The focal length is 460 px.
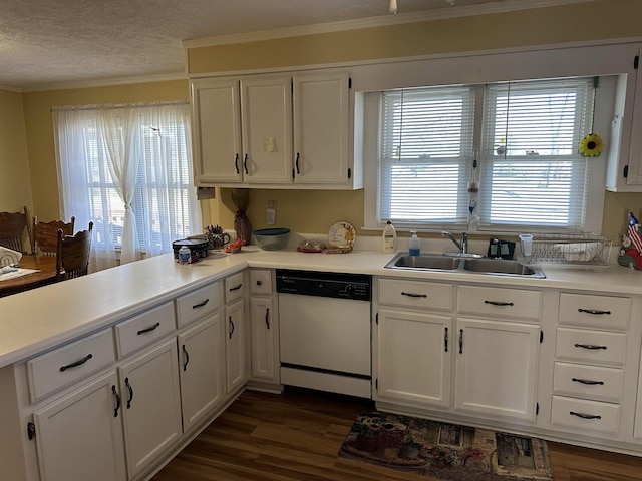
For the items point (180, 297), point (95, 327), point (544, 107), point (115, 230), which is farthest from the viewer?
point (115, 230)

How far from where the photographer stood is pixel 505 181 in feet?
9.73

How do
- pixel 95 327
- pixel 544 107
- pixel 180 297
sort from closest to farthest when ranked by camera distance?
1. pixel 95 327
2. pixel 180 297
3. pixel 544 107

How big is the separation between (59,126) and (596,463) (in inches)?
212

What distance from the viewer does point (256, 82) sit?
3131mm

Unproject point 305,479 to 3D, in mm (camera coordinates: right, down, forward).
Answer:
(-76, 1169, 2244)

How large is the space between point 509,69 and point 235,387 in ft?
8.33

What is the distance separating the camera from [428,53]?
281 cm

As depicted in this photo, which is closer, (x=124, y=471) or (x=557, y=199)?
(x=124, y=471)

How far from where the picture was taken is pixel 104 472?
1.93 metres

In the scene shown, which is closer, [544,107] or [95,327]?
[95,327]

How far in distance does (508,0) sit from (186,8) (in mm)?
1832

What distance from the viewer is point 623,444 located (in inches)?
94.3

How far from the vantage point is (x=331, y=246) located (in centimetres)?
327

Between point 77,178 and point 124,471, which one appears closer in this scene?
point 124,471

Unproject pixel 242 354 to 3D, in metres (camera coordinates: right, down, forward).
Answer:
(-0.51, 0.74, 2.97)

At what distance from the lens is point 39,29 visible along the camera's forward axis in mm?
2951

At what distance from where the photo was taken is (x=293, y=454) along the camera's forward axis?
2438mm

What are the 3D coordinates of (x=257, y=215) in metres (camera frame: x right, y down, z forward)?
(-0.50, -0.19, 3.59)

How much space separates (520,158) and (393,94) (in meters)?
0.92

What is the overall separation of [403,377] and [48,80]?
447 centimetres

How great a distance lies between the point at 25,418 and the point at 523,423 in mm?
2367

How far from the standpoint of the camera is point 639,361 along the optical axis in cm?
229
